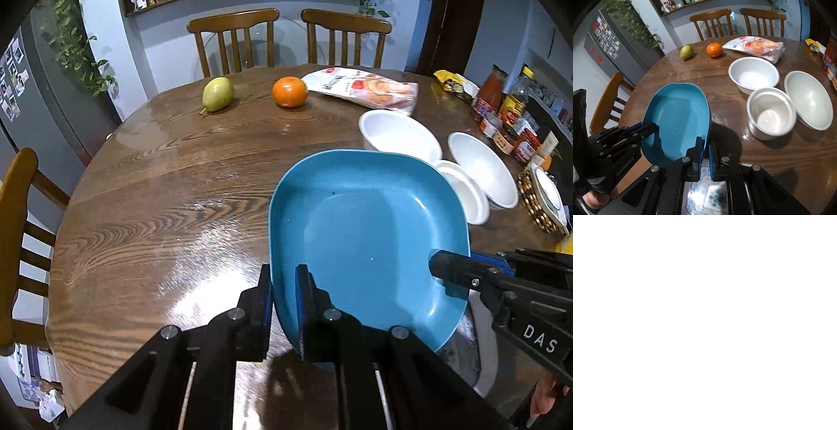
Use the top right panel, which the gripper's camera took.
1. The patterned plate at (706, 193) is how far from the camera?
[a] 2.2 centimetres
[b] 14.4 centimetres
[c] 4.1 centimetres
[d] 7.7 centimetres
[b]
2. Depth difference? the surface at (673, 61) vs. the surface at (751, 46).
[a] 18.3 centimetres
[b] 9.5 centimetres
[a]
3. Under 90 centimetres from the camera, the surface at (621, 88)?
[a] No
[b] Yes
[a]
4. depth of the square blue plate at (677, 119)
[a] 15.8 centimetres
[b] 9.4 centimetres
[c] 26.4 centimetres
[d] 44.2 centimetres
[a]
5. which is deeper the surface at (763, 134) or the surface at (764, 114)
[a] the surface at (764, 114)
[b] the surface at (763, 134)
[a]
6. So how far is the square blue plate at (677, 119) from the patterned plate at (706, 193)?
[a] 14.6 centimetres
[b] 31.5 centimetres
[c] 6.8 centimetres
[d] 67.8 centimetres
[a]
7. Is the surface at (725, 92) or the surface at (787, 77) the nearer one?
[a] the surface at (725, 92)
[b] the surface at (787, 77)
[b]
